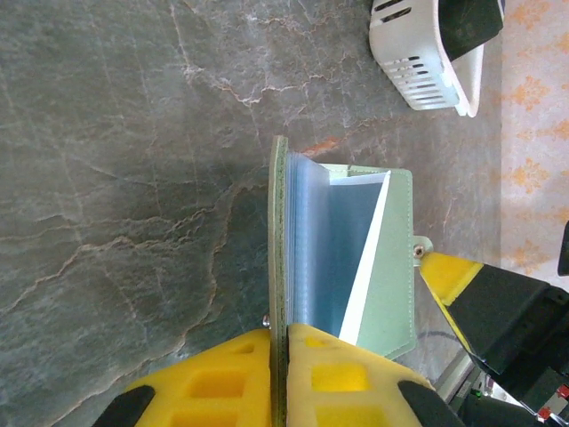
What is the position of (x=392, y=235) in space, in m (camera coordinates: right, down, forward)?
(0.061, 0.011, 0.191)

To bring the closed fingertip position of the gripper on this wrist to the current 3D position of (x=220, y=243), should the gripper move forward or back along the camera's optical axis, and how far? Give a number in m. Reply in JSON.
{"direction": "forward", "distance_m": 0.027}

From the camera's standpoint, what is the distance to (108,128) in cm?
9.1

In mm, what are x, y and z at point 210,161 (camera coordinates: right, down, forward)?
(-23, -18, 117)

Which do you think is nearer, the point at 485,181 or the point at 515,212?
the point at 485,181

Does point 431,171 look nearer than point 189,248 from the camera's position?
No

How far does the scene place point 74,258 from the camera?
8.5 cm

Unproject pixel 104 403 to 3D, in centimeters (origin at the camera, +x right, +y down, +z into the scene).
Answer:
(-4.6, 5.0, 9.1)

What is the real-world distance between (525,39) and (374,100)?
0.591 metres

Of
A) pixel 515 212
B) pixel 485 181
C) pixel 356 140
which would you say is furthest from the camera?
pixel 515 212

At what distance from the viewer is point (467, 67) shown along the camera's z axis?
0.247m

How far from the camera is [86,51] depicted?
87 mm

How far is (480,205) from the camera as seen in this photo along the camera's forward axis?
1.493ft

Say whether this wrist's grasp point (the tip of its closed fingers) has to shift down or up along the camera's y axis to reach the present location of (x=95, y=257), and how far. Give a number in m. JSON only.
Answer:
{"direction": "up", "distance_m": 0.024}

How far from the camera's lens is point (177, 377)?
6.6 centimetres

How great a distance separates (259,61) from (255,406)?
11.9 cm

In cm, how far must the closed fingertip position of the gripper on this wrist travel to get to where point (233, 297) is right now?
3.7

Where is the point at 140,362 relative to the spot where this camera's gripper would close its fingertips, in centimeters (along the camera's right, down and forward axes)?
(-4.1, 0.7, 0.5)

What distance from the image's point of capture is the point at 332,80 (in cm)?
17.4

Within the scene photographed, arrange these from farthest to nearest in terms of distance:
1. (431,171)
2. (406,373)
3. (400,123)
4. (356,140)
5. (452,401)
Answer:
(452,401) > (431,171) > (400,123) > (356,140) > (406,373)

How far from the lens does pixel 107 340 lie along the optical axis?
9.2 centimetres

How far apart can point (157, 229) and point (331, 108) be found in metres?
0.110

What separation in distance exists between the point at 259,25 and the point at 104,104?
0.072m

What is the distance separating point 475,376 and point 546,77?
51.0 cm

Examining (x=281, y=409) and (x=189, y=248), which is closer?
(x=281, y=409)

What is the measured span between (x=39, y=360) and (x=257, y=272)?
73 mm

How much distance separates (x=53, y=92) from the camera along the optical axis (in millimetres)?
82
